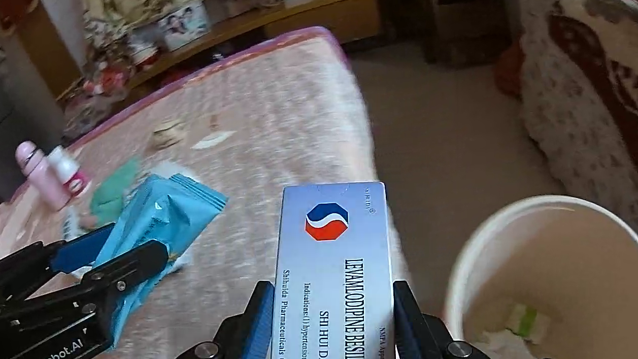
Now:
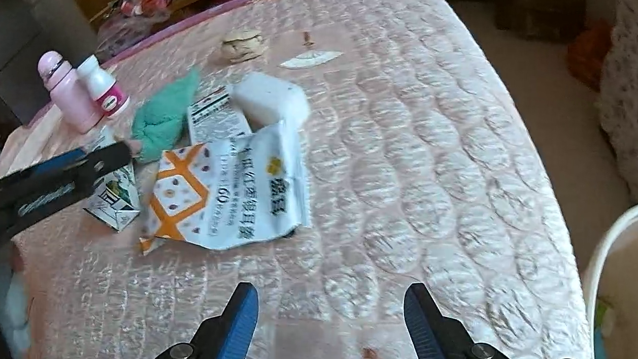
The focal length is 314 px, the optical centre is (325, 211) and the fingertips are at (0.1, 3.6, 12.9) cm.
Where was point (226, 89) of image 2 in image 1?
[148, 175]
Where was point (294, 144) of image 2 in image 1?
[177, 215]
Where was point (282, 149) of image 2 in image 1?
[168, 220]
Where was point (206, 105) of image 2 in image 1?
[135, 189]
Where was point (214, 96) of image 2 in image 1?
[141, 180]
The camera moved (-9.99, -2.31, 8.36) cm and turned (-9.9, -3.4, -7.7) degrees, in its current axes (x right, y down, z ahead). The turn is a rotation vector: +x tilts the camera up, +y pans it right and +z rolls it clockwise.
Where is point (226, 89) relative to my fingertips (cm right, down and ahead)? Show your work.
Same point in image 1: (148, 175)
Lens distortion: too large to triangulate
Depth: about 27.2 cm
Right of the camera: about -9.5 cm
Down from the camera: about -11.7 cm
From the fingertips = (right, down, depth) - fingertips = (-9.5, -11.7, 27.2) - (0.1, 3.6, 12.9) = (-9.6, -15.3, 14.3) cm
Is that point where the fingertips would close? no
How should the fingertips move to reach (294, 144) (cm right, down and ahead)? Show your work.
Same point in image 1: (177, 215)
Lens distortion: too large to triangulate
Depth: about 19.9 cm
Right of the camera: about -2.0 cm
Down from the camera: about -4.4 cm
From the fingertips = (right, down, depth) - fingertips = (-2.0, -4.4, 19.9) - (0.1, 3.6, 12.9) = (-2.1, -8.0, 7.0) cm
Is that point where the fingertips would close? no
